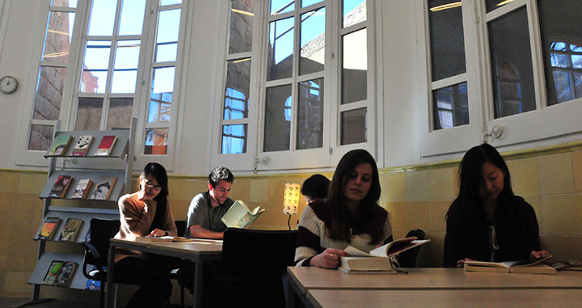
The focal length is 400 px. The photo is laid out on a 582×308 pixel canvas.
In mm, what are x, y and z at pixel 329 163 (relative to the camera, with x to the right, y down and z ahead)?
(335, 85, 3477)

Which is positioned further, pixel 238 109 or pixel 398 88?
pixel 238 109

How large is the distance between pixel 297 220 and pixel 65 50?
3.33 metres

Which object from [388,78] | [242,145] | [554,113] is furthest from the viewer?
[242,145]

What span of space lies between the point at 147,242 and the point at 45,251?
249 cm

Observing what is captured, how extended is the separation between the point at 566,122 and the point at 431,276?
1.27m

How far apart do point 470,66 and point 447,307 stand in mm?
2159

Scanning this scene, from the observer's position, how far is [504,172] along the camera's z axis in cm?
188

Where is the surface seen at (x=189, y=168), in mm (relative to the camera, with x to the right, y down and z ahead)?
(-1053, 151, 4137)

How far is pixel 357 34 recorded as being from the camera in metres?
3.53

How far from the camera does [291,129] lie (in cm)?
378

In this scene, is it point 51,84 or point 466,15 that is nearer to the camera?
point 466,15

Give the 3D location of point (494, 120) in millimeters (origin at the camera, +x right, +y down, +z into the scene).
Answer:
(1220, -204, 2391)

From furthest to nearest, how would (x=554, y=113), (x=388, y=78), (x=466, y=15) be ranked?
(x=388, y=78), (x=466, y=15), (x=554, y=113)

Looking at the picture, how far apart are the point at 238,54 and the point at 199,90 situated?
22.4 inches

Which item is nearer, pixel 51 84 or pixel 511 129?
pixel 511 129

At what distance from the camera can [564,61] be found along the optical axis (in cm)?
208

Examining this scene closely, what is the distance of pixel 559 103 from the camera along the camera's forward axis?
6.70 ft

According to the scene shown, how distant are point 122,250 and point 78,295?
1.89m

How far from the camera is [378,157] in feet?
10.4

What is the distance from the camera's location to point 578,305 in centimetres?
83

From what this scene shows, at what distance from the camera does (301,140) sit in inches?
147

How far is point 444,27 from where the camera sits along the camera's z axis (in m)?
2.83
